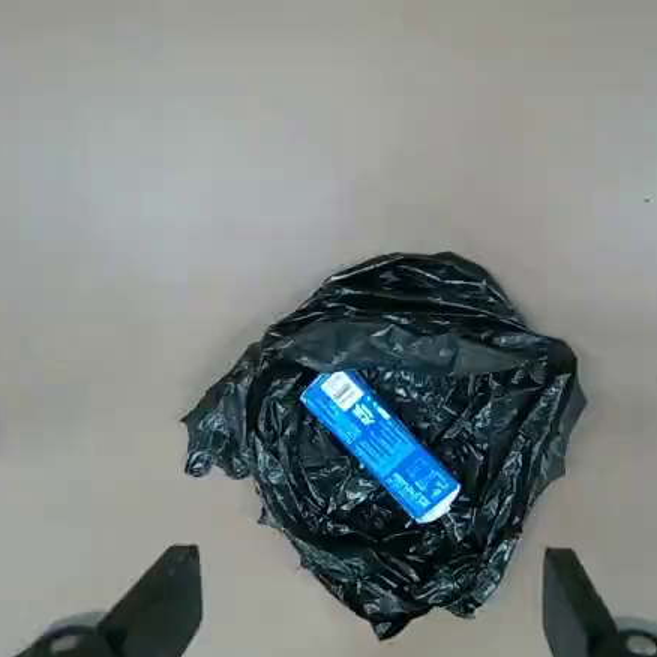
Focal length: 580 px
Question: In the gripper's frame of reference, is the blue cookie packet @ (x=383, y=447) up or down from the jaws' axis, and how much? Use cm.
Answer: The up/down offset of the blue cookie packet @ (x=383, y=447) from the tool axis, in the gripper's own frame, is 8.0 centimeters down.

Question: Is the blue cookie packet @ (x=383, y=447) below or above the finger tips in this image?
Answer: The blue cookie packet @ (x=383, y=447) appears above the finger tips in the image.

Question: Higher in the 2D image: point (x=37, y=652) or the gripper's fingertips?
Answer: In the 2D image, the gripper's fingertips appear higher than point (x=37, y=652).

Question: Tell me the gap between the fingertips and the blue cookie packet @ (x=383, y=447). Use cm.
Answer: Distance from the claw tips to the blue cookie packet @ (x=383, y=447) is estimated at 41.8 centimeters.

